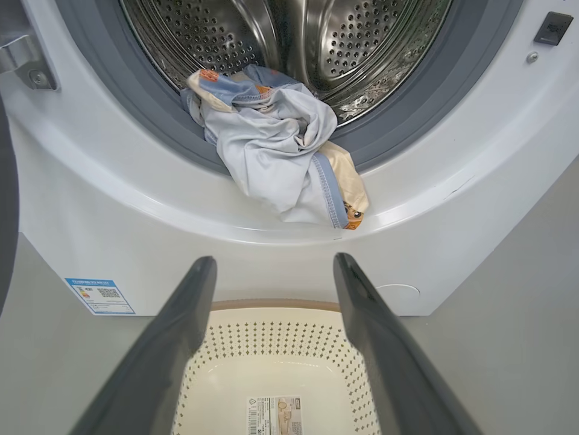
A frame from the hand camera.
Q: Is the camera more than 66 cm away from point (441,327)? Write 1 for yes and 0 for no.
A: 0
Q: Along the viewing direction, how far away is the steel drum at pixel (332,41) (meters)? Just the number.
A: 0.511
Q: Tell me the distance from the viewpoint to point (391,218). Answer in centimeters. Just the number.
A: 32.9
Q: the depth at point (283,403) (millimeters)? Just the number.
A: 421
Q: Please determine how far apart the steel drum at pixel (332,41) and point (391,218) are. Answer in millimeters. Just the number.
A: 362
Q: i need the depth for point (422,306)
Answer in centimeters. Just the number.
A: 49.6
